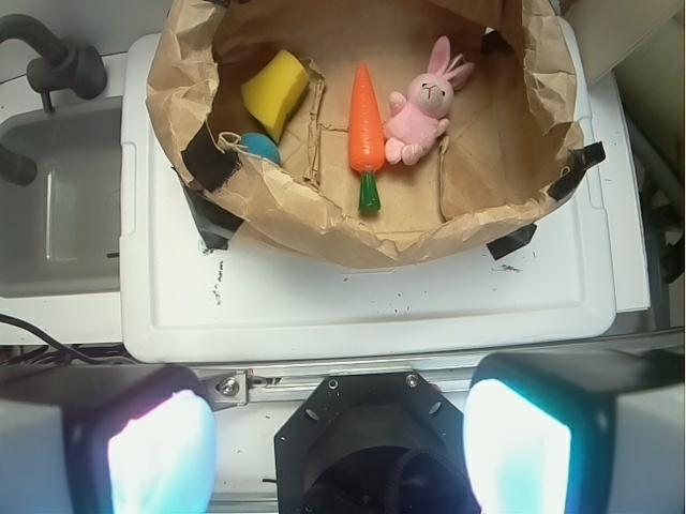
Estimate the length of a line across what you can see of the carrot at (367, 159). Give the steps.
Actual size ≈ 12.5 cm
Edges: (367, 67), (367, 214)
Size in the image = 214 − 67 = 147 px
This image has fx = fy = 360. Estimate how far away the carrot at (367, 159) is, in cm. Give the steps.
Distance = focal length × actual size / size in the image = 360 × 12.5 / 147 = 30.6 cm
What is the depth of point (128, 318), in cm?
28.8
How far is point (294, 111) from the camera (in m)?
0.294
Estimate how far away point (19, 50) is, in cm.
30.5
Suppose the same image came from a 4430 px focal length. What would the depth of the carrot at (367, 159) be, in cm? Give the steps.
Distance = focal length × actual size / size in the image = 4430 × 12.5 / 147 = 376.7 cm
